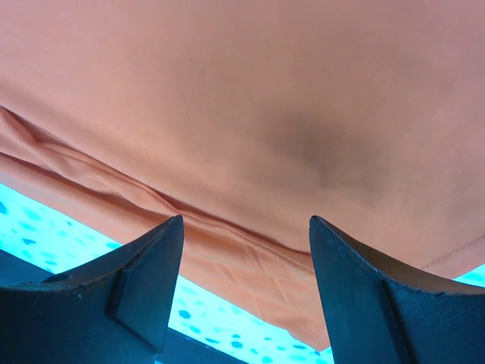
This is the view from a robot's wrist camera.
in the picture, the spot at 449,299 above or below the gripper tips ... Below
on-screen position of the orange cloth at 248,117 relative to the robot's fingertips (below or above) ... Above
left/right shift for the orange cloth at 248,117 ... Right 0.1 cm
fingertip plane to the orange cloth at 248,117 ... 4.3 cm
